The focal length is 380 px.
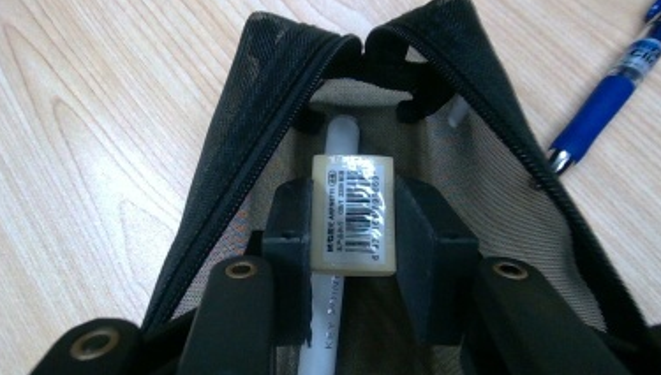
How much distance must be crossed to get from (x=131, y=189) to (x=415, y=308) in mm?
126

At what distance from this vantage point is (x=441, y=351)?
0.139 metres

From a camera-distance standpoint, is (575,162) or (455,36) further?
(575,162)

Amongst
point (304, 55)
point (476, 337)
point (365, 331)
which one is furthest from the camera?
point (365, 331)

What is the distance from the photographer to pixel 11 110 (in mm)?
166

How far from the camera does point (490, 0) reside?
171 mm

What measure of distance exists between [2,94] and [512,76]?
0.737ft

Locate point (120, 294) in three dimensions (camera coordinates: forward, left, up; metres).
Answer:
(0.146, 0.082, -0.042)

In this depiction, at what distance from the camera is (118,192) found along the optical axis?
0.155 meters

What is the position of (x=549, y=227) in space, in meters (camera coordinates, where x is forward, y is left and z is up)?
(0.148, -0.083, -0.015)

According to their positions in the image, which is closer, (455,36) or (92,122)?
(455,36)

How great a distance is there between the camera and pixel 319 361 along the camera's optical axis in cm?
12.1

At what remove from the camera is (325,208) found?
0.350 ft

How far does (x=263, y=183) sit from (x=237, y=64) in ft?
0.201

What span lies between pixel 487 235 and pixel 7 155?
0.204m

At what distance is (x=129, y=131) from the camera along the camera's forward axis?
0.530 feet

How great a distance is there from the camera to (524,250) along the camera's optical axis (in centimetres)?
14.6

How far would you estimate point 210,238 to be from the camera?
0.256ft

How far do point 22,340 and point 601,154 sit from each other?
23.9 cm

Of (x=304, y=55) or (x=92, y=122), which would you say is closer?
(x=304, y=55)

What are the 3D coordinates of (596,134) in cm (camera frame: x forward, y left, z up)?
(14.8, -10.0, 2.0)

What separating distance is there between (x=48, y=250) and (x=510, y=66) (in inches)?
8.11

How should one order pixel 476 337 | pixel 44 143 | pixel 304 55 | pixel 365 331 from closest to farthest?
pixel 476 337 < pixel 304 55 < pixel 365 331 < pixel 44 143
